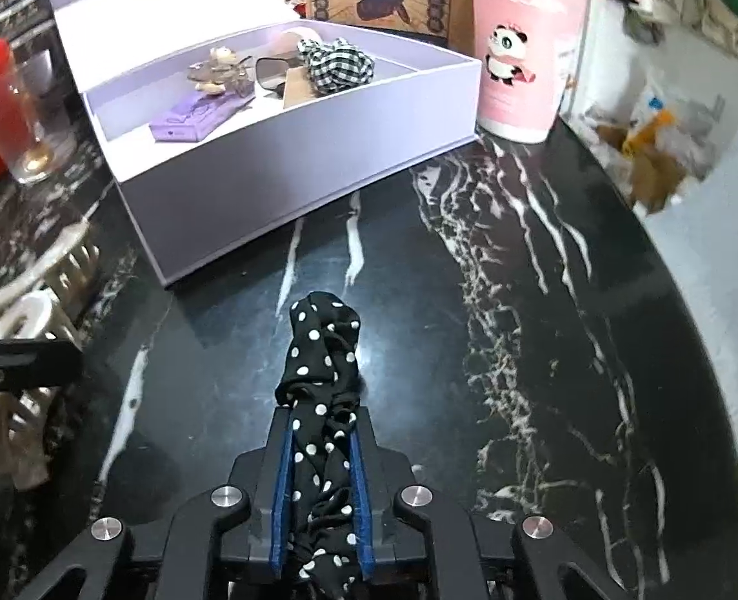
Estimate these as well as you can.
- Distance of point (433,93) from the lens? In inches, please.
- 8.0 inches.
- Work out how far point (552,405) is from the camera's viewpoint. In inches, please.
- 5.2 inches.
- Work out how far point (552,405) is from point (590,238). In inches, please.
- 4.2 inches.
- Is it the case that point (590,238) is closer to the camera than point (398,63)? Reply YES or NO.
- YES.
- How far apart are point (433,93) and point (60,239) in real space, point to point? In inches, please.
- 8.3 inches.
